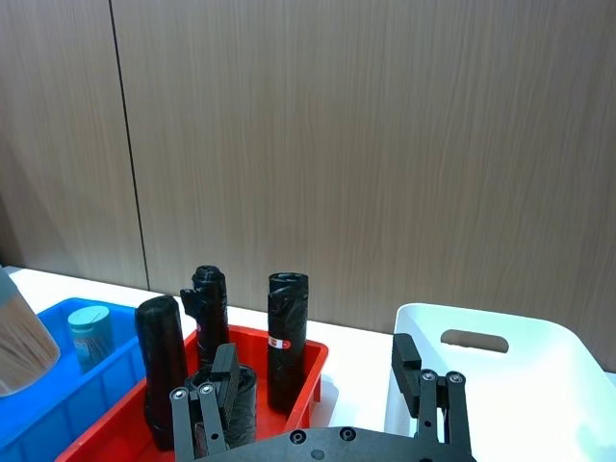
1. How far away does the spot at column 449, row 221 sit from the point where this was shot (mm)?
537
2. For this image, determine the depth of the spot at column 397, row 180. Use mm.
541
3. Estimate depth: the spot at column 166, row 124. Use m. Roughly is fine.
0.63
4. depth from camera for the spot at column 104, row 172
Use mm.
691
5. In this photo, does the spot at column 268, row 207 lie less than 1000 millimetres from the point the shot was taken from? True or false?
True.
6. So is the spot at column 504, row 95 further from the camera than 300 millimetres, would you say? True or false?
True.
